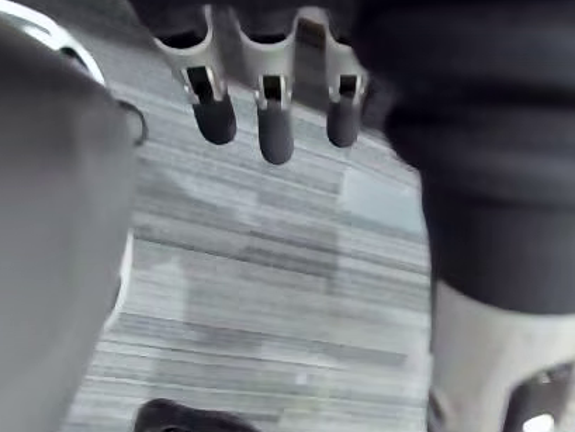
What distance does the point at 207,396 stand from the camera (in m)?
0.599

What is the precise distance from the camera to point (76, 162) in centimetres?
14.4

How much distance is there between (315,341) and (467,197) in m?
0.604

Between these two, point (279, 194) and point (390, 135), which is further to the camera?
point (279, 194)

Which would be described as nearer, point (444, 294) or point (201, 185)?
point (444, 294)

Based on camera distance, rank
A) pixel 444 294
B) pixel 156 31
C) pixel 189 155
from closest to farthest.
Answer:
pixel 444 294
pixel 156 31
pixel 189 155

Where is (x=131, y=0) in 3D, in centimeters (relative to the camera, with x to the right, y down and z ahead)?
(-3.7, -5.1, 10.5)

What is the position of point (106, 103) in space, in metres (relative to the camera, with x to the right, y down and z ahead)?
(-0.077, -0.048, 0.189)

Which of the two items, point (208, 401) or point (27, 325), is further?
point (208, 401)

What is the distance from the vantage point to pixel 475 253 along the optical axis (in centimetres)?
6.2

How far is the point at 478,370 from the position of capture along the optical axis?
0.070 m

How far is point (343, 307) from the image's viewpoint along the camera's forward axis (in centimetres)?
63.6

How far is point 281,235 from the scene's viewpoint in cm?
59.4

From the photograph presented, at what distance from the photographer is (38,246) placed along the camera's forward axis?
12.4cm

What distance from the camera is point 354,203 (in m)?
0.616

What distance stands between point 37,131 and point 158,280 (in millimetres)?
453

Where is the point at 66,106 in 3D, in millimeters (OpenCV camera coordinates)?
(-72, -36, 146)

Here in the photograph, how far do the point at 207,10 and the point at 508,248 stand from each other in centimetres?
9.0

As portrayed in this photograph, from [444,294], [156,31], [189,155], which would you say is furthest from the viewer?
[189,155]

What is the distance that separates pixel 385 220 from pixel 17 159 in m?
0.561

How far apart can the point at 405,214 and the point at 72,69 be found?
1.789 feet

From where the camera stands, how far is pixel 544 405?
74mm

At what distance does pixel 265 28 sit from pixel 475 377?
94mm
